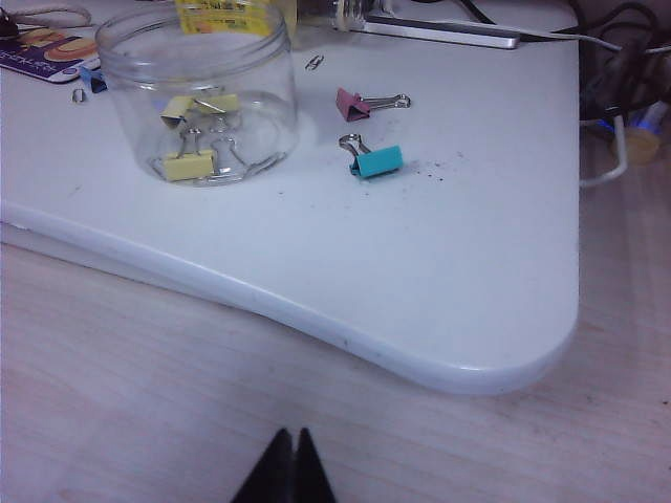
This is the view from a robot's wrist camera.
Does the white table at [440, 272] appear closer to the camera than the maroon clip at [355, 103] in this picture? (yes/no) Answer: yes
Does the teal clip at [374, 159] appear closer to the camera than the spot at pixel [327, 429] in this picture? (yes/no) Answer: no
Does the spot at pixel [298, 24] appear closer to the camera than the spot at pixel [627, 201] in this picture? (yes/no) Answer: no
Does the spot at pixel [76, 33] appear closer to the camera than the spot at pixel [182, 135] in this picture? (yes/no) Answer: no
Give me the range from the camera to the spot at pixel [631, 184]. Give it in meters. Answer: 0.349
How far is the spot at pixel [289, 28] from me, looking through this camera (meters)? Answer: 0.394
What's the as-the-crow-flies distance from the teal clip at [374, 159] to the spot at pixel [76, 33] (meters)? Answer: 0.346
